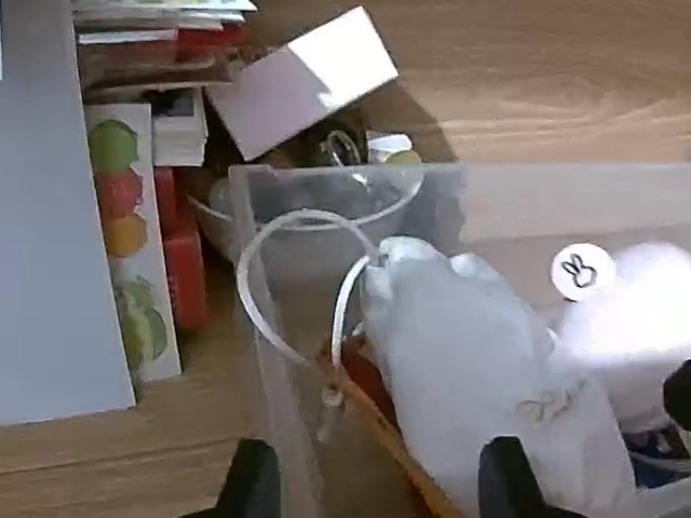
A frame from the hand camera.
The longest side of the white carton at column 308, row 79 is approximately 71mm.
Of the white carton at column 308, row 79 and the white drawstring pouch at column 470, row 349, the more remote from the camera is the white carton.
